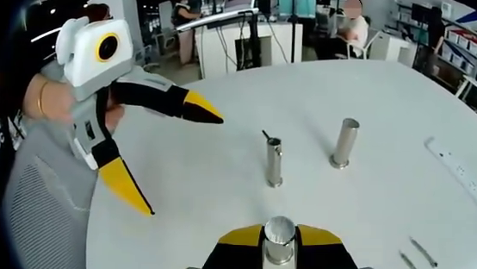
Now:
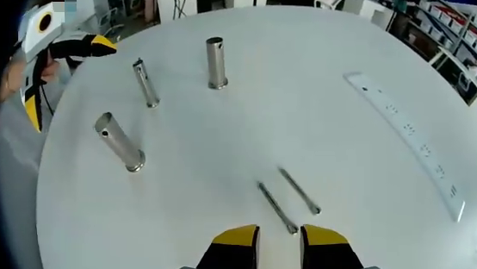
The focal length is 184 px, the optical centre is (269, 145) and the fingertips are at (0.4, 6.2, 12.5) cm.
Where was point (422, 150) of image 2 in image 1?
[470, 185]
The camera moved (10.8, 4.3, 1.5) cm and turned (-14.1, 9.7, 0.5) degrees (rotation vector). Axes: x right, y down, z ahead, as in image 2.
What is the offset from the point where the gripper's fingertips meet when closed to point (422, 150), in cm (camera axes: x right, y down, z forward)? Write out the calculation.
In image 1: (470, 185)
Lens distortion: too large to triangulate
Estimated depth ≈ 20.3 cm
Right of the camera ≈ 22.6 cm
Down from the camera ≈ 0.7 cm
Offset = (right, down, depth) - fingertips = (22.6, 0.7, 20.3) - (0.4, 6.2, 12.5) = (22.2, -5.5, 7.8) cm
Between the fingers? no
